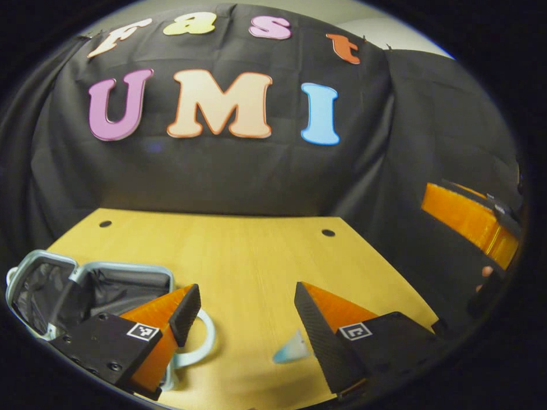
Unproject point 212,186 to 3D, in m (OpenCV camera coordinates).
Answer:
(-0.214, -0.077, 0.628)

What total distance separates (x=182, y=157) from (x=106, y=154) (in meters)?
0.314

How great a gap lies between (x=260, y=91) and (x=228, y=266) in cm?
61.6

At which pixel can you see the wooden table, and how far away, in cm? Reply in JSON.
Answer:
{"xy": [237, 256], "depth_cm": 46.6}

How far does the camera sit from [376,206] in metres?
0.772

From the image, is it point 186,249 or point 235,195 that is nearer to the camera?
point 186,249

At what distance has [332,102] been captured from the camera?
596 mm

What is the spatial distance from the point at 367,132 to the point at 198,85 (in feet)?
2.310

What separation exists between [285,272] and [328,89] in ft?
2.397

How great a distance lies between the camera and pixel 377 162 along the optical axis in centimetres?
74.6

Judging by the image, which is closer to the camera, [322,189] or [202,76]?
[202,76]

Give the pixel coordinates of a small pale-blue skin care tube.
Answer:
(290, 349)

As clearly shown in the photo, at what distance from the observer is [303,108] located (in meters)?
0.582

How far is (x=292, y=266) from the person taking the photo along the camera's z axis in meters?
0.461

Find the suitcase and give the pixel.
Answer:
(51,280)

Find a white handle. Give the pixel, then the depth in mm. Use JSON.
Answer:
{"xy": [205, 344], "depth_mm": 176}

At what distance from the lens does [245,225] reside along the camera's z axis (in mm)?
638

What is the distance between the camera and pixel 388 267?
48.4 centimetres

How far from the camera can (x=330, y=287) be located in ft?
1.307

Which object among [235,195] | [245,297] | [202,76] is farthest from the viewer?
[235,195]

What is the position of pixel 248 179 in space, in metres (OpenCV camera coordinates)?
(-0.088, -0.103, 0.655)
